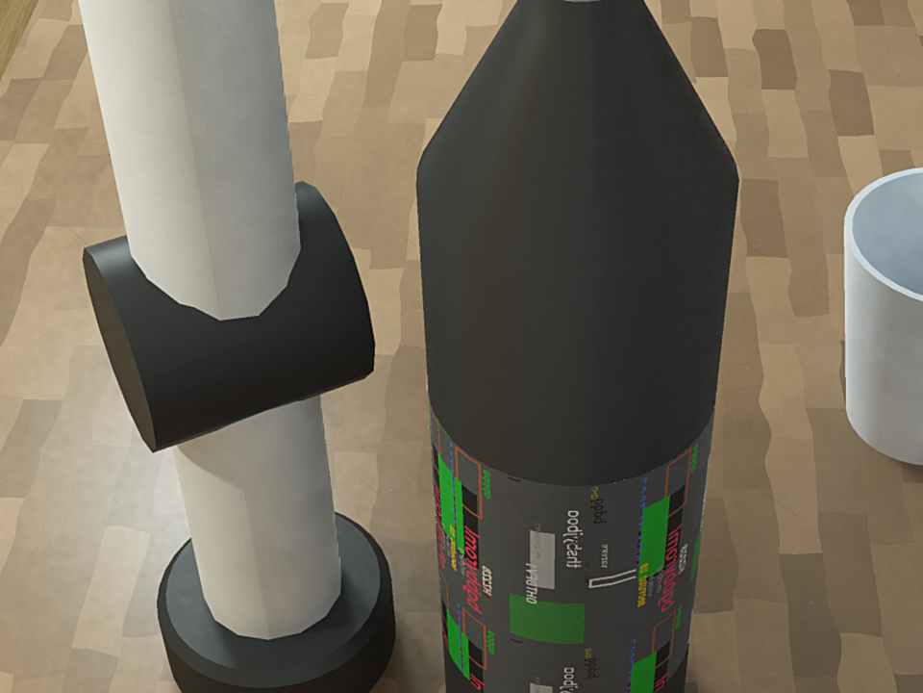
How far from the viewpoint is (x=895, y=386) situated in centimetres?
64.8

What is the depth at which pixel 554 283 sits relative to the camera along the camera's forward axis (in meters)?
0.414

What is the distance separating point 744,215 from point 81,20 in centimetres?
41.3

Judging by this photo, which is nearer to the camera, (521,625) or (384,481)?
(521,625)

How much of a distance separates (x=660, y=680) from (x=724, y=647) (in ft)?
0.234

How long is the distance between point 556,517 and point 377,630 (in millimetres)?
134

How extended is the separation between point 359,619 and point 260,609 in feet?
0.124

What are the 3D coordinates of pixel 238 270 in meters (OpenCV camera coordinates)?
(-0.063, -0.021, 0.463)

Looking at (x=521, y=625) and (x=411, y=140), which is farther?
(x=411, y=140)

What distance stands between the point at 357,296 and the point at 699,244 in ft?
0.376

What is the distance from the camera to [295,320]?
481mm

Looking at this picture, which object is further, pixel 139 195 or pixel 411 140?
pixel 411 140

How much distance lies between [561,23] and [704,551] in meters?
0.305

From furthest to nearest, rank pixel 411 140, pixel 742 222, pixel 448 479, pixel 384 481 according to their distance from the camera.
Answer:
pixel 411 140, pixel 742 222, pixel 384 481, pixel 448 479

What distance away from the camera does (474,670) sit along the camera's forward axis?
1.797ft

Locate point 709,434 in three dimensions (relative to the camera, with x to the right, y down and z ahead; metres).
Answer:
(0.074, 0.026, 0.489)

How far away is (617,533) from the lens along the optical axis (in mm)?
481

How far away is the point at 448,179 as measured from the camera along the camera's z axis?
0.426 meters

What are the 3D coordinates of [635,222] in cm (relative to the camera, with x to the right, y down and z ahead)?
(4.4, -3.1, 41.0)

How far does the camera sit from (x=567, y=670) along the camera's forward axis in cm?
52.4

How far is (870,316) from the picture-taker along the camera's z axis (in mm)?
633

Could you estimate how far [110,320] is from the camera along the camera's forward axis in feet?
1.609

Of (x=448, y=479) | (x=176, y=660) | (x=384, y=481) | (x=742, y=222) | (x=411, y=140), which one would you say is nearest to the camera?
(x=448, y=479)
